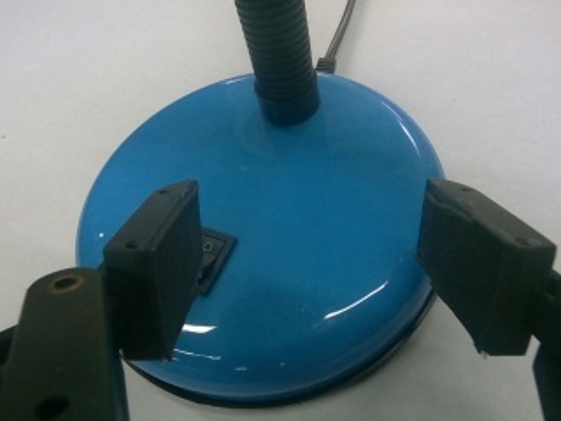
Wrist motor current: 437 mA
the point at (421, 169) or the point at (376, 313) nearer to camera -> The point at (376, 313).
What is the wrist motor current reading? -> 437 mA
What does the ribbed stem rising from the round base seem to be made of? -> The ribbed stem seems to be made of plastic.
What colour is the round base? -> The round base is blue.
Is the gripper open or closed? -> It's open.
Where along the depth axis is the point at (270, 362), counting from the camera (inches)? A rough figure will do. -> Around 4 in.
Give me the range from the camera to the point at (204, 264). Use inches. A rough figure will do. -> Around 5 in.
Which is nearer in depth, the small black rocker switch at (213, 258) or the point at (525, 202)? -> The small black rocker switch at (213, 258).
